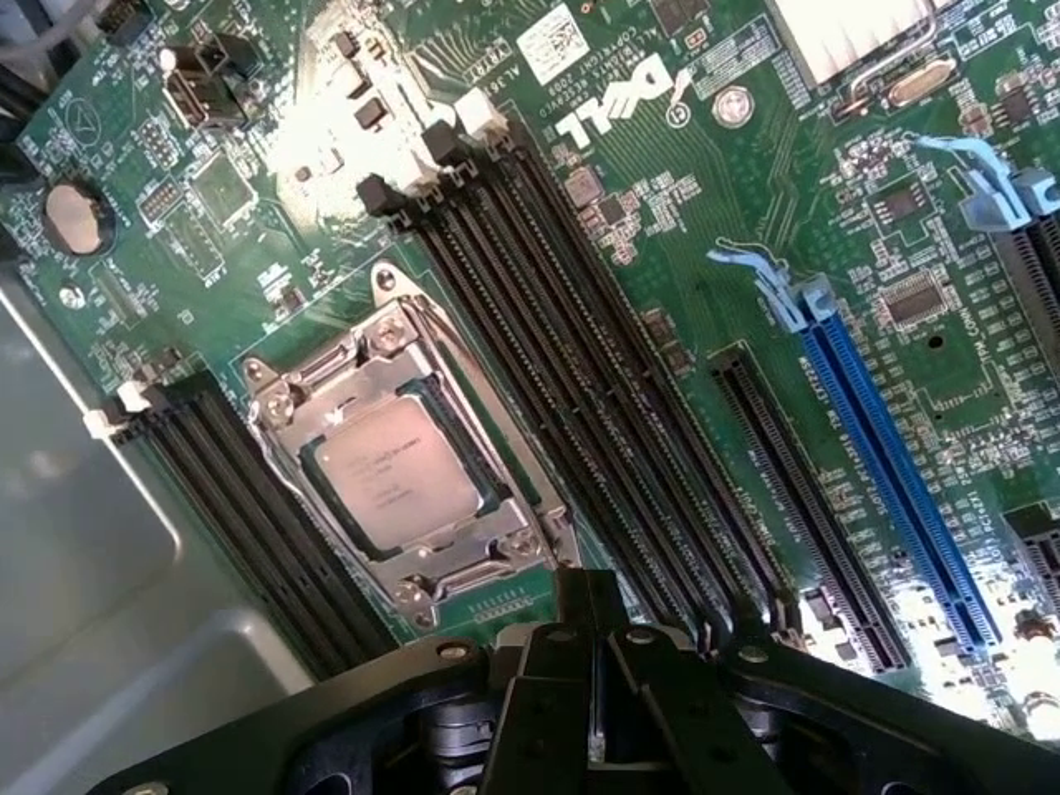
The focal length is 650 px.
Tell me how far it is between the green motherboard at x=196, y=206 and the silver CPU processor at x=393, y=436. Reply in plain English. 3.4in
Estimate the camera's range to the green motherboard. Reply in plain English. Looks like 7.2in.
